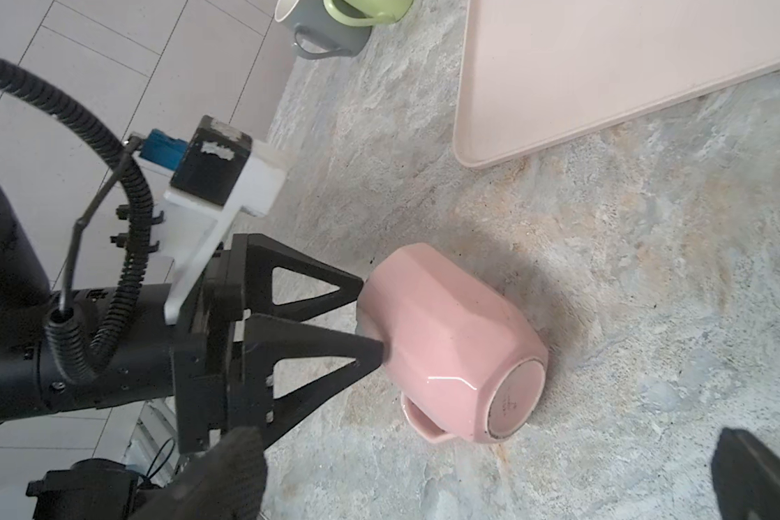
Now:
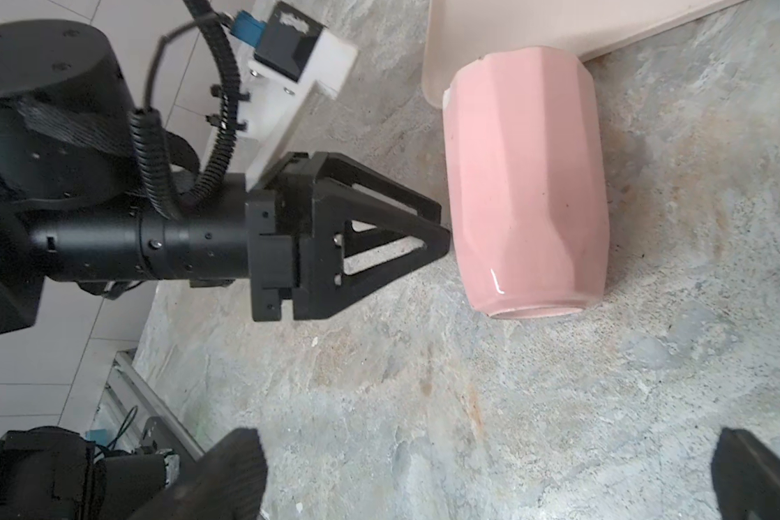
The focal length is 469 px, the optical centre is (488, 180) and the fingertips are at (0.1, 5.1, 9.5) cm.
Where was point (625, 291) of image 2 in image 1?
[639, 338]
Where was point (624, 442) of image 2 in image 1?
[640, 480]
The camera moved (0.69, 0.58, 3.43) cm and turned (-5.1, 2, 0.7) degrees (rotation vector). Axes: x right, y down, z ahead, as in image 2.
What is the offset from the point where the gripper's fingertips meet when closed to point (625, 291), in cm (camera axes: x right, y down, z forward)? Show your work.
Match in image 1: (639, 338)
Lens distortion: small
With the camera's turn undone = (639, 338) rotated by (5.1, -2, -0.7) degrees = (619, 290)
Shift in x = 619 - 625 = -6 px, too small to triangulate
Depth ≈ 24.1 cm
Right of the camera ≈ 7.1 cm
Down from the camera ≈ 5.3 cm
From the fingertips = (right, down, depth) - fingertips = (7.1, 5.3, 24.1) - (0.1, 5.1, 9.5) = (7.0, 0.2, 14.6) cm
Is that point where the fingertips would close? no
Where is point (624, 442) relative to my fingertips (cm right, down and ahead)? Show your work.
Match in image 1: (640, 480)
Lens distortion: small, but non-square pixels can throw off triangulation
Depth ≈ 22.2 cm
Right of the camera ≈ 6.5 cm
Down from the camera ≈ 11.5 cm
From the fingertips = (right, down, depth) - fingertips = (6.5, 11.5, 22.2) - (0.1, 5.1, 9.5) = (6.4, 6.4, 12.7) cm
Is that point where the fingertips would close? no
